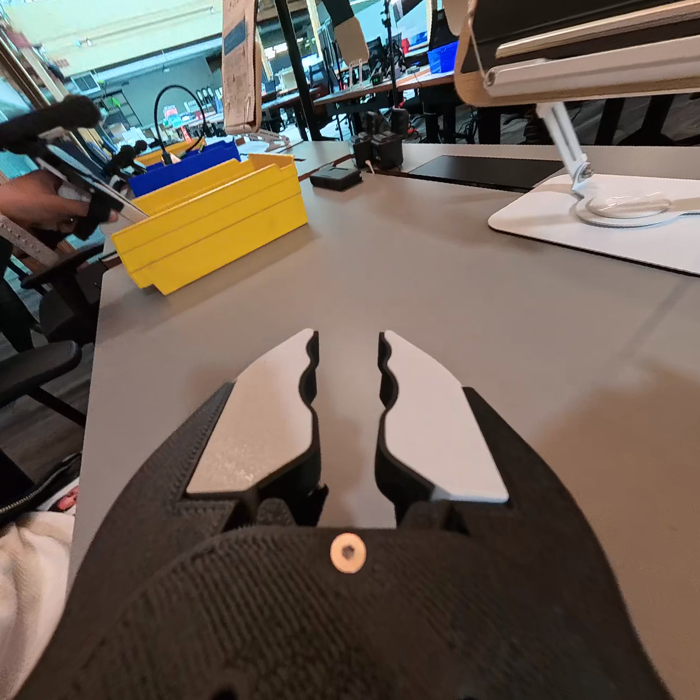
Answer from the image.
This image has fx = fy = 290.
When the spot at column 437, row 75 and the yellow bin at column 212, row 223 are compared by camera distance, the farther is the spot at column 437, row 75.
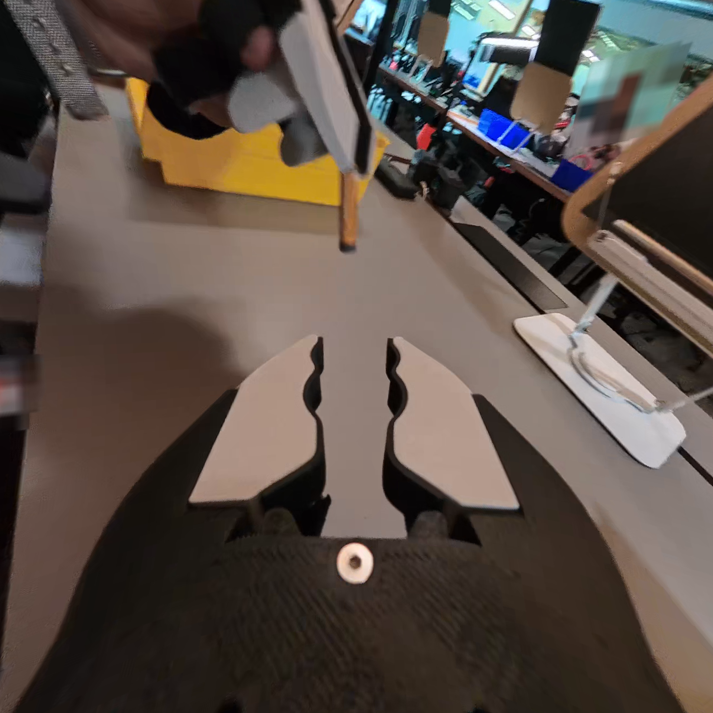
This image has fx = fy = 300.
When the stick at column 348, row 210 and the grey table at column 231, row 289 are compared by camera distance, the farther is the grey table.
